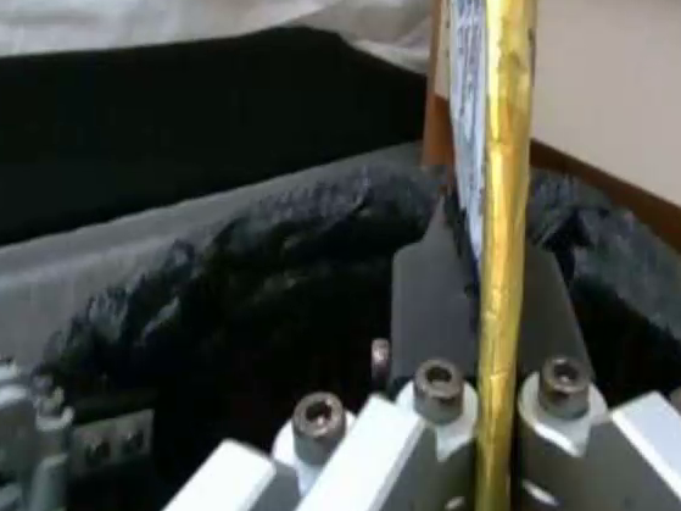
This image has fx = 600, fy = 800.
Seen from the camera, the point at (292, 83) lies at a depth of 67.8 cm.
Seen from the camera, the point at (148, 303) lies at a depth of 19.0 cm.
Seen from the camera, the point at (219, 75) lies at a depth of 61.7 cm.
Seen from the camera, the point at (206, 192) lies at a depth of 66.8 cm.
